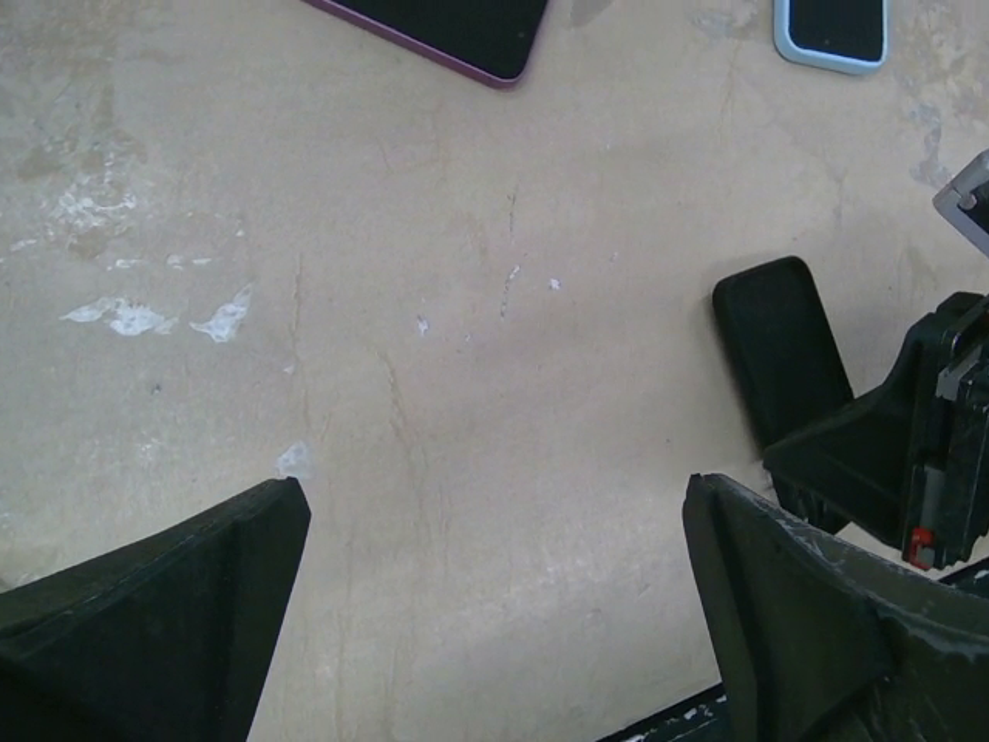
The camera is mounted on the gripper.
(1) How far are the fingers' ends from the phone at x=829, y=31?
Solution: 37.9 cm.
